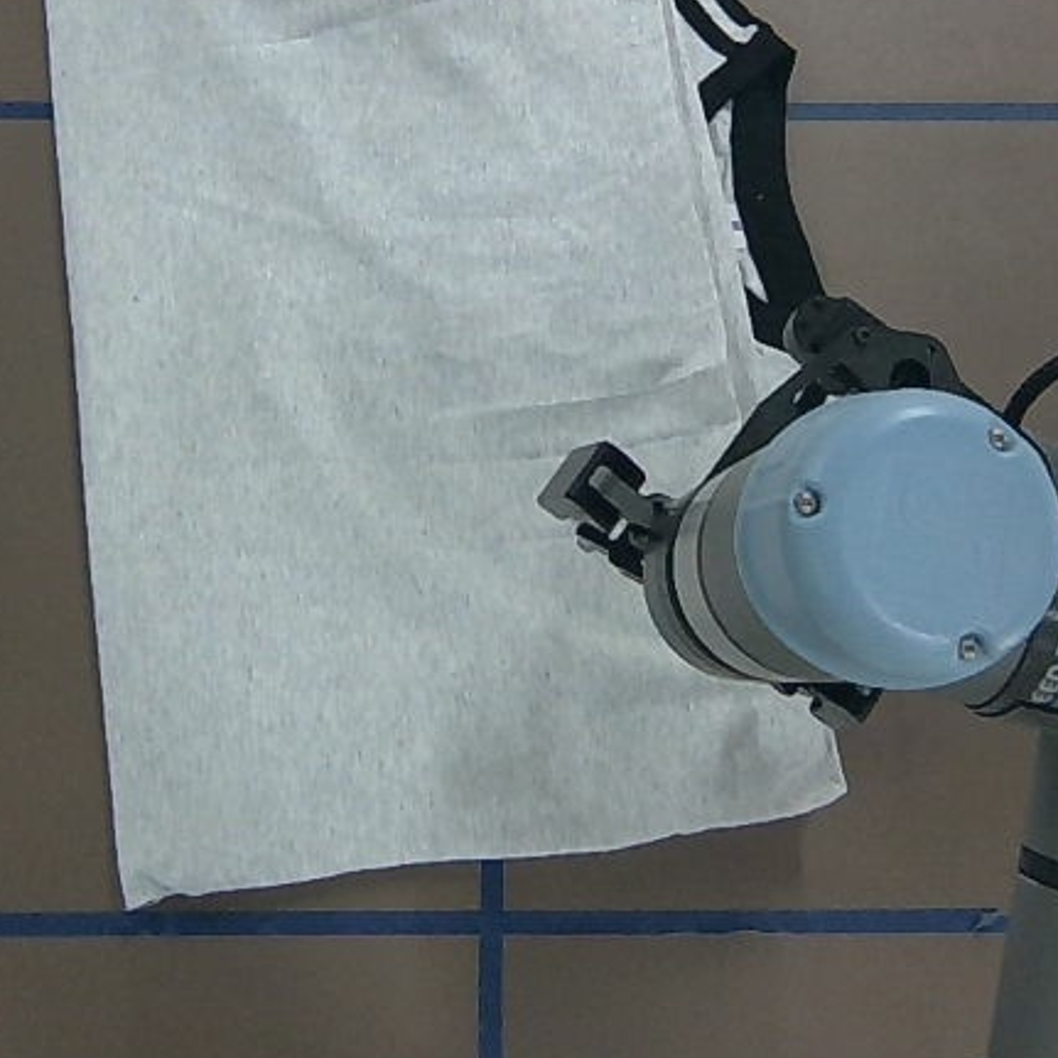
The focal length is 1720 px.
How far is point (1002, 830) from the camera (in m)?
0.773
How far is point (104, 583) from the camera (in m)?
0.802
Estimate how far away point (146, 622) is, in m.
0.791
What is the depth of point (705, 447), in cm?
83.1
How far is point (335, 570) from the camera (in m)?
0.808
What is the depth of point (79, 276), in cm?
85.3
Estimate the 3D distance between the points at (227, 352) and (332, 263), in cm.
6.8
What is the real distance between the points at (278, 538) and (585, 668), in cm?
15.9
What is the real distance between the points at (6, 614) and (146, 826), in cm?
12.2
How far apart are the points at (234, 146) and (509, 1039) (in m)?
0.449
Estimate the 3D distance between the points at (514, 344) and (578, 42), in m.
0.171
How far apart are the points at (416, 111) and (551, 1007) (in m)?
0.438
